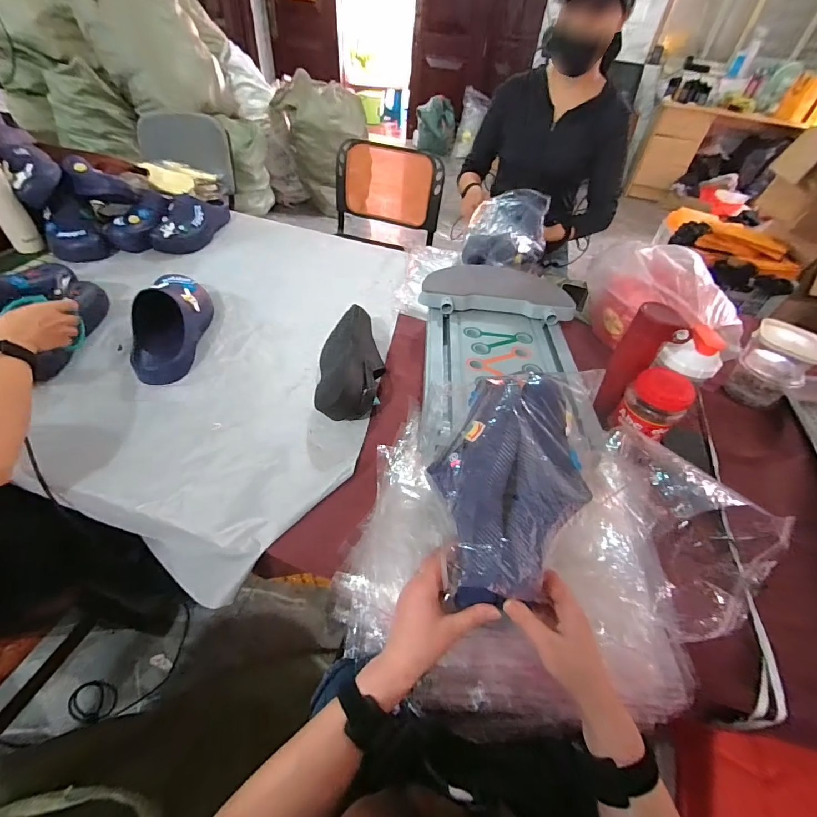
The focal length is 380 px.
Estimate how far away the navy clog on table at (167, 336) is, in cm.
77.7
